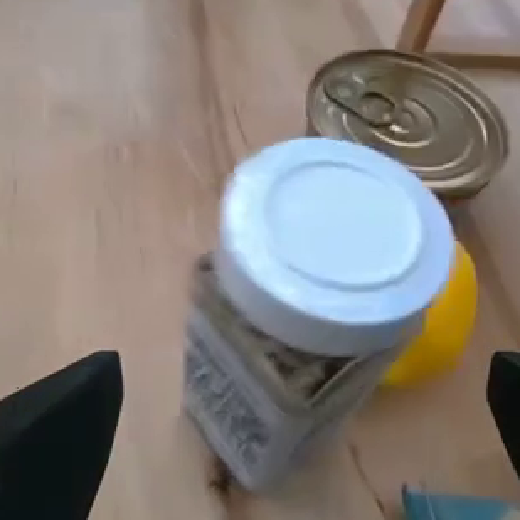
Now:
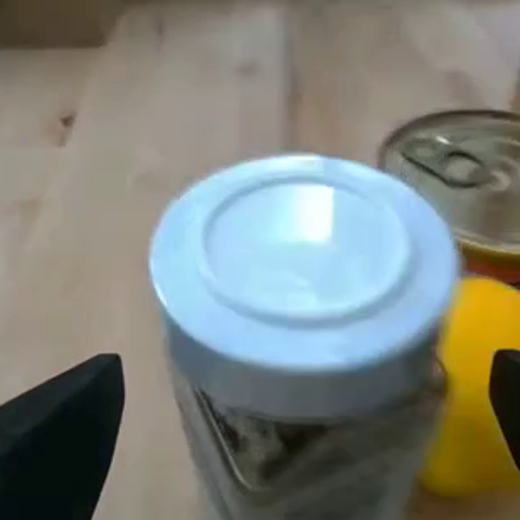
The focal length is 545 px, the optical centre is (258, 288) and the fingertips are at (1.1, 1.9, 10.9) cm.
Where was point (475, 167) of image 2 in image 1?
[388, 107]
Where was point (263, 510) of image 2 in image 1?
[298, 420]
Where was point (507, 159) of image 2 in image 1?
[413, 100]
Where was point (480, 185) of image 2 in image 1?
[392, 125]
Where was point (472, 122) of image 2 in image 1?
[382, 62]
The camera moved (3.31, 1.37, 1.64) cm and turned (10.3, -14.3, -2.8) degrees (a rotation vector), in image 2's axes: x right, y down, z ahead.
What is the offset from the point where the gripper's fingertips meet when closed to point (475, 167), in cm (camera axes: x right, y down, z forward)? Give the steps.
Same point in image 1: (388, 107)
Lens distortion: small
Corrected for the turn = (388, 107) rotated by (-10.3, 14.3, 2.8) degrees = (542, 209)
Shift in x = 542 - 475 = 67 px
Pixels from centre = 542 - 258 = 284 px
Depth = (focal length * move right - pixels from centre * move ahead) / shift = (545 * 3.31 - 284 * 1.64) / 67 = (1803.95 - 465.76) / 67 = 1338.19 / 67 = 20.0 cm
Right of the camera = (x - centre x) * depth / focal length = (475 - 258) * 20.0 / 545 = 8.0 cm
Down from the camera = (y - centre y) * depth / focal length = (167 - 288) * 20.0 / 545 = -4.4 cm
Offset = (right, down, depth) - fingertips = (8.0, -4.4, 20.0) - (1.1, 1.9, 10.9) = (6.9, -6.3, 9.1) cm
Is that point where the fingertips would close? no
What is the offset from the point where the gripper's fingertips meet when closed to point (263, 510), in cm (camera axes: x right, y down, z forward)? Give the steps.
Same point in image 1: (298, 420)
Lens distortion: small
Corrected for the turn = (298, 420) rotated by (-10.3, 14.3, 2.8) degrees = (438, 546)
Shift in x = 438 - 263 = 175 px
Pixels from centre = 438 - 258 = 180 px
Depth = (focal length * move right - pixels from centre * move ahead) / shift = (545 * 3.31 - 180 * 1.64) / 175 = (1803.95 - 295.2) / 175 = 1508.75 / 175 = 8.6 cm
Right of the camera = (x - centre x) * depth / focal length = (263 - 258) * 8.6 / 545 = 0.1 cm
Down from the camera = (y - centre y) * depth / focal length = (510 - 288) * 8.6 / 545 = 3.5 cm
Offset = (right, down, depth) - fingertips = (0.1, 3.5, 8.6) - (1.1, 1.9, 10.9) = (-1.0, 1.6, -2.3) cm
Is that point where the fingertips would close? maybe
